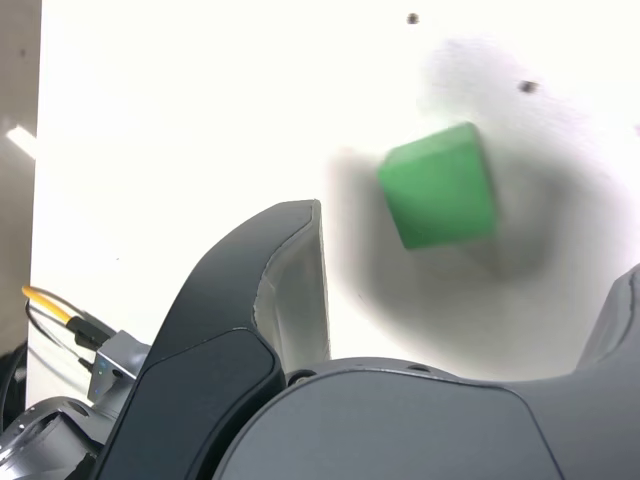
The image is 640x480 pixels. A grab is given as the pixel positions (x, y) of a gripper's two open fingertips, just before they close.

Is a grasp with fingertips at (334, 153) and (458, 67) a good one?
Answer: No

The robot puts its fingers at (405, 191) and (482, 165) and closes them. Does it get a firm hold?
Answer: No

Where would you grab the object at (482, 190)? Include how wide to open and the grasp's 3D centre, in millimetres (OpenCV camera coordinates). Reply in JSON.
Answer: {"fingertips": [[379, 195], [514, 160]], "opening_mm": 63, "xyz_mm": [60, -29, 186]}

